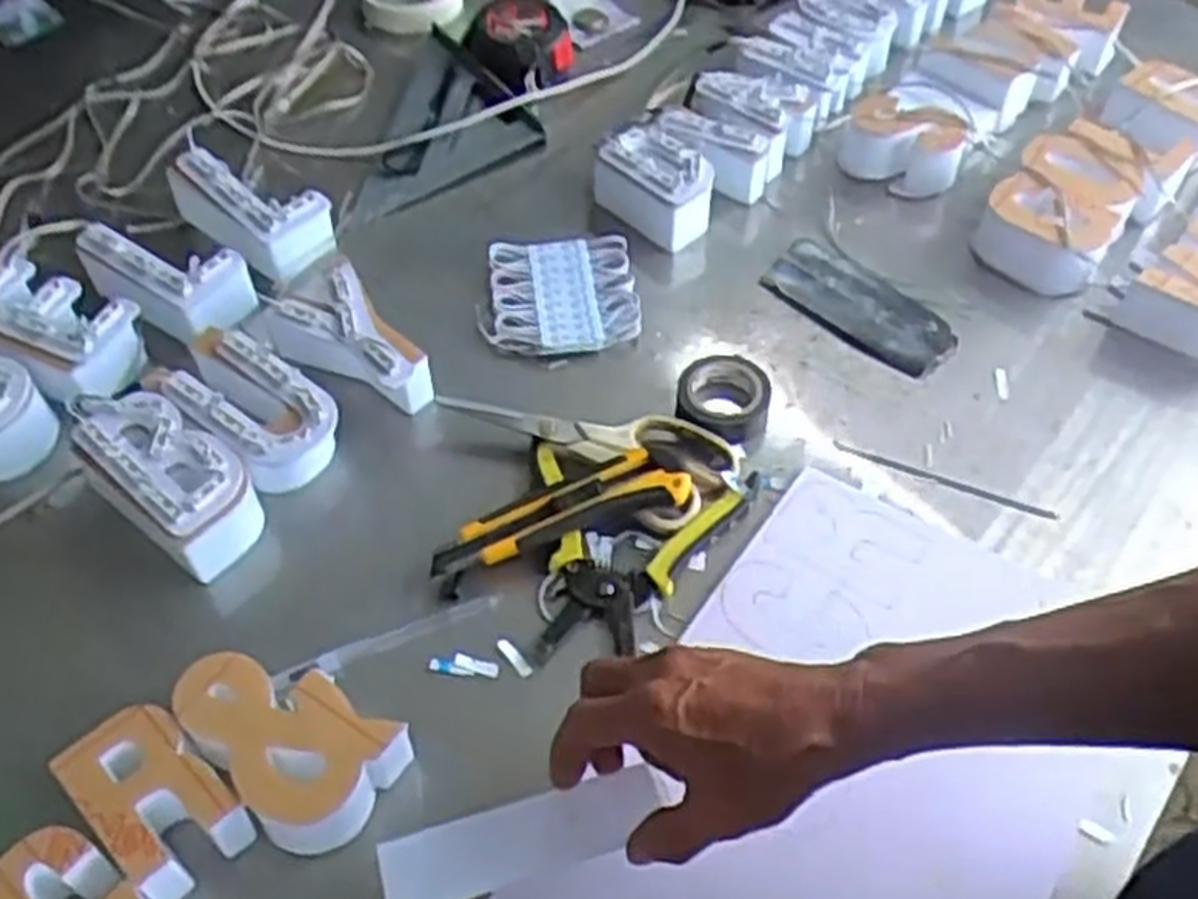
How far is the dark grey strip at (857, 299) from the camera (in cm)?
78.0
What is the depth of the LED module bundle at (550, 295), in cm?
76.7
